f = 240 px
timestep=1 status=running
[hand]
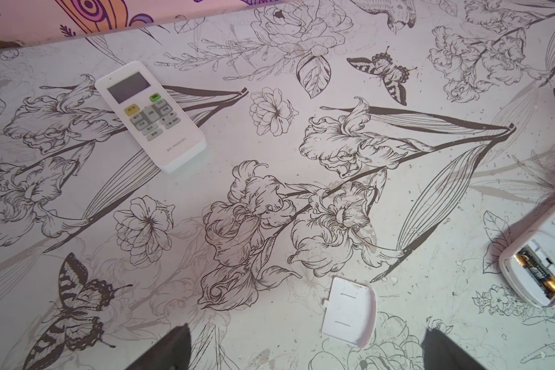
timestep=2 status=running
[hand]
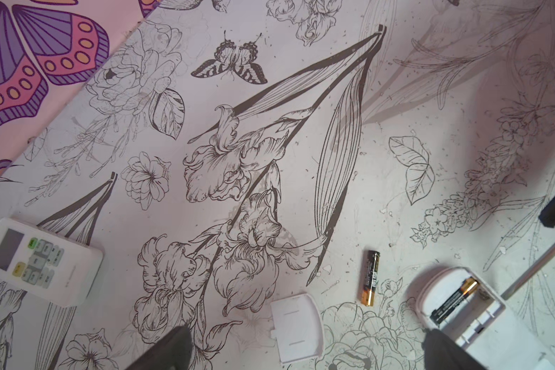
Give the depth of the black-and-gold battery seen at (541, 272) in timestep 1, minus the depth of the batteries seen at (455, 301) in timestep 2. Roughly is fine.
4cm

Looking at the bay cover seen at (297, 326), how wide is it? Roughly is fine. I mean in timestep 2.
4cm

